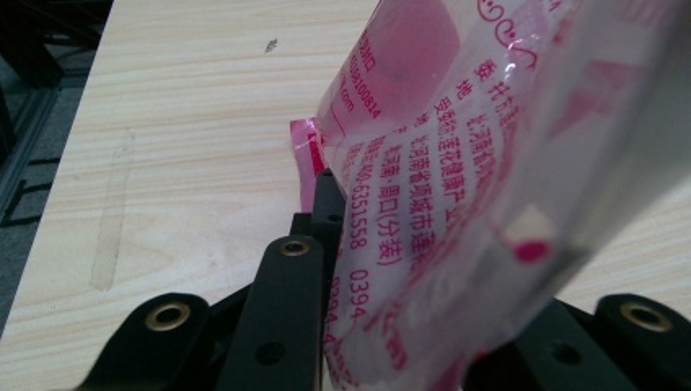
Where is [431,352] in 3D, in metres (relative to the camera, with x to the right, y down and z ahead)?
(0.016, 0.030, 0.067)

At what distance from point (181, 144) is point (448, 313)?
166mm

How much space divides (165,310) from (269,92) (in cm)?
16.7

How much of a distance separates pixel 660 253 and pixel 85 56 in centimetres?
155.9

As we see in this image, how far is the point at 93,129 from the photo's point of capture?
0.617 feet

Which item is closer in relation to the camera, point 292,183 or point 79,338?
point 79,338

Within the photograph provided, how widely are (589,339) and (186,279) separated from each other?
137 mm

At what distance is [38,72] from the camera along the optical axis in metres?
1.08

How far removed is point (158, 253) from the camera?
0.493 feet

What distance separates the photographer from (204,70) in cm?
21.7

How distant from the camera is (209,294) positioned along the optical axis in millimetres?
141

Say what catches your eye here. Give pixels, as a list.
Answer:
- bag (457,163)

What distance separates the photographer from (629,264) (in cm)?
15.3

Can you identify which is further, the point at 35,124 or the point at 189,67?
the point at 35,124

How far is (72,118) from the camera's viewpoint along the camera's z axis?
105.2 centimetres

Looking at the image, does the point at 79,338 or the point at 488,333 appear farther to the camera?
the point at 79,338

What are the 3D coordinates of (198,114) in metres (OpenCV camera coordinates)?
(-0.082, -0.045, 0.196)

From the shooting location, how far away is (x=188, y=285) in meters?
0.14
